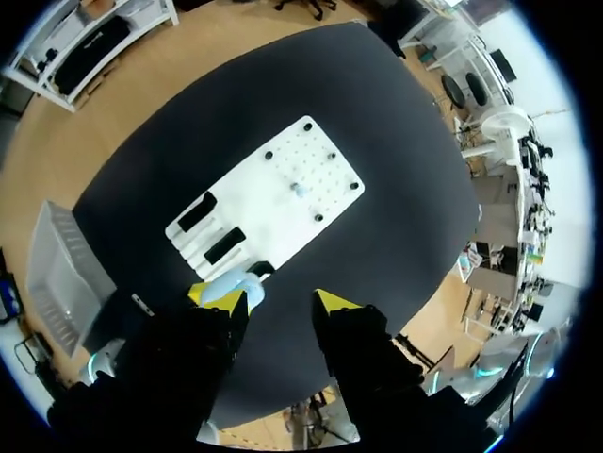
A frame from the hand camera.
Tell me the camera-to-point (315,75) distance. ~30.3 cm
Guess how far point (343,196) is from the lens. ~31.4 cm
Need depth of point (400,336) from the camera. ~77.1 cm
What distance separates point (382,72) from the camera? ~32.8 cm
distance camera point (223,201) ~28.2 cm
